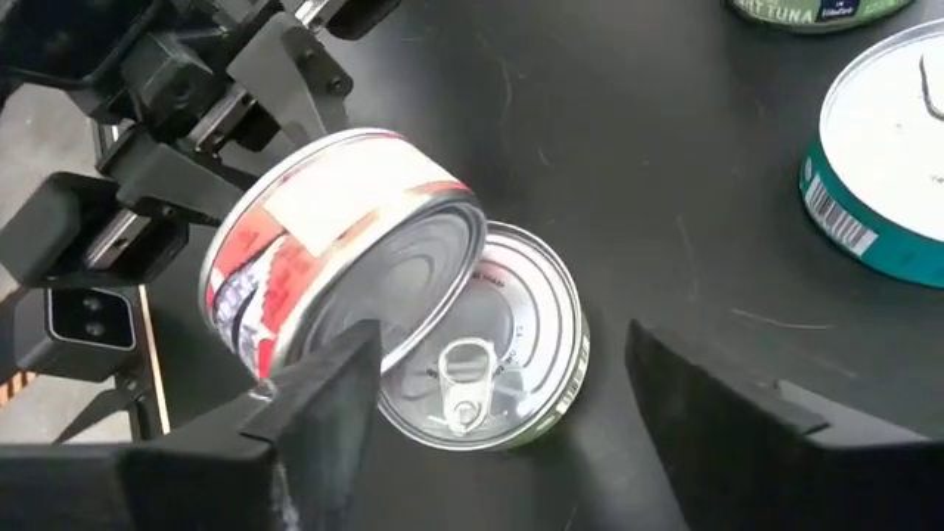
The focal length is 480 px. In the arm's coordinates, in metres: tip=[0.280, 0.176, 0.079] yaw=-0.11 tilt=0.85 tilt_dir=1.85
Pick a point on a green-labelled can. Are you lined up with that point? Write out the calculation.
Green-labelled can: at (508, 375)
Going straight down, the gripper lands at: (572, 380)
Offset right in the image: about -0.020 m
Offset up in the image: about 0.002 m
Image right, in the arm's axes = (cos(yaw), sin(yaw)) = (cos(-0.11), sin(-0.11)) = (0.994, -0.110)
Image up, in the arm's axes = (-sin(yaw), cos(yaw)) = (0.110, 0.994)
Move = offset right * image right + offset up * image up = -0.020 * (0.994, -0.110) + 0.002 * (0.110, 0.994) = (-0.020, 0.004) m
Goal = tip + move = (0.280, 0.176) + (-0.020, 0.004) = (0.260, 0.180) m
Length of the move = sqrt((-0.020)^2 + 0.004^2) = 0.02040 m
Lined up (within 0.02 m)? 0.02040 >= 0.02, so no
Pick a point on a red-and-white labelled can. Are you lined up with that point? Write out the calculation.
Red-and-white labelled can: at (332, 221)
Going straight down, the gripper lands at: (572, 380)
Offset right in the image: about -0.034 m
Offset up in the image: about 0.025 m
Image right, in the arm's axes = (cos(yaw), sin(yaw)) = (cos(-0.11), sin(-0.11)) = (0.994, -0.110)
Image up, in the arm's axes = (-sin(yaw), cos(yaw)) = (0.110, 0.994)
Move = offset right * image right + offset up * image up = -0.034 * (0.994, -0.110) + 0.025 * (0.110, 0.994) = (-0.031, 0.029) m
Goal = tip + move = (0.280, 0.176) + (-0.031, 0.029) = (0.249, 0.205) m
Length of the move = sqrt((-0.031)^2 + 0.029^2) = 0.042 m
Lined up (within 0.02 m)? 0.042 >= 0.02, so no
